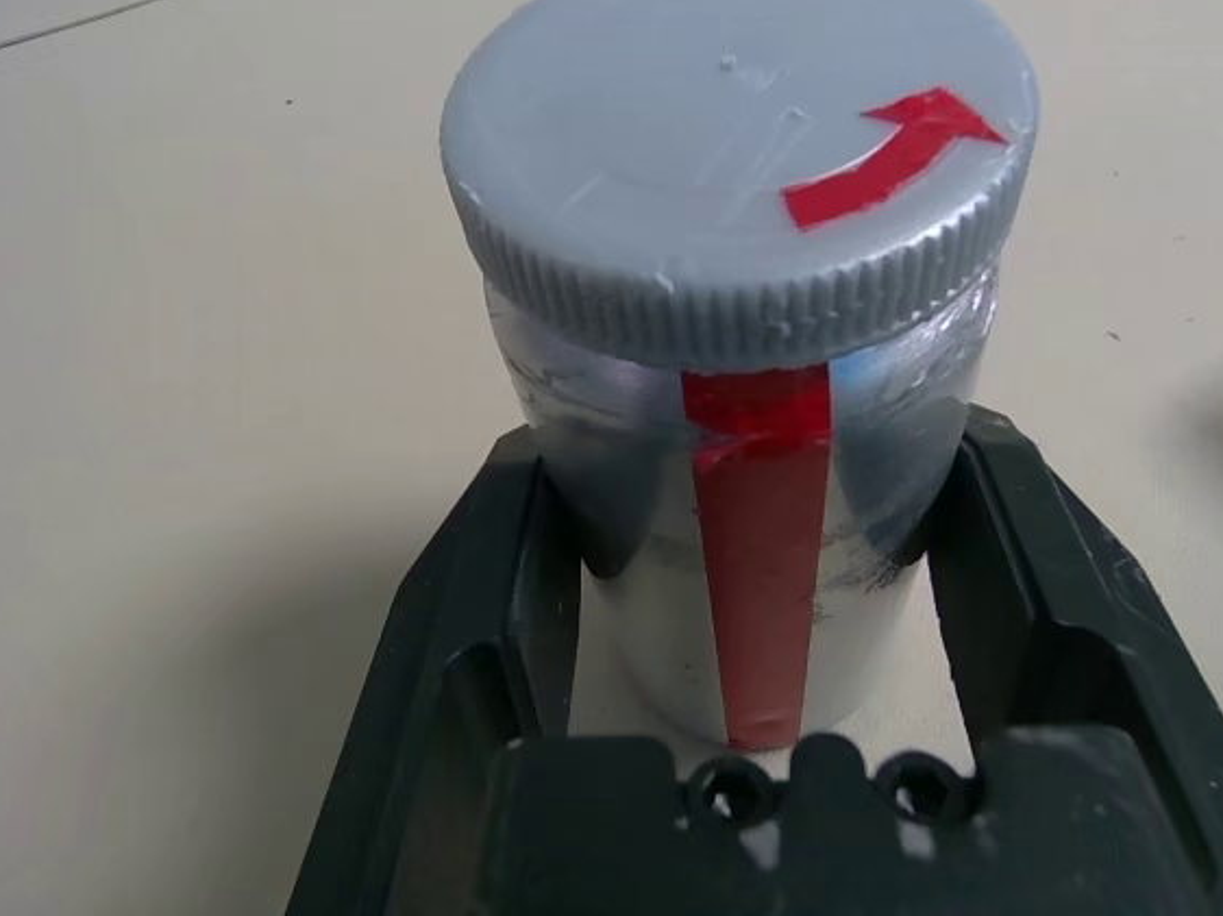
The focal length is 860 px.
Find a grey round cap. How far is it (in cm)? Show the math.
Position in the image: (740, 155)
Edges: (442, 156), (1028, 156)
Apparent span = 1028 - 442 = 586 px
Physical span ≈ 4.3 cm
Distance = focal length * physical span / apparent span = 860 * 4.3 / 586 = 6.3 cm
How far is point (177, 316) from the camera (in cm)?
20.2
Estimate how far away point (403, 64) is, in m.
0.26
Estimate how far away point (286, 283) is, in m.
0.21
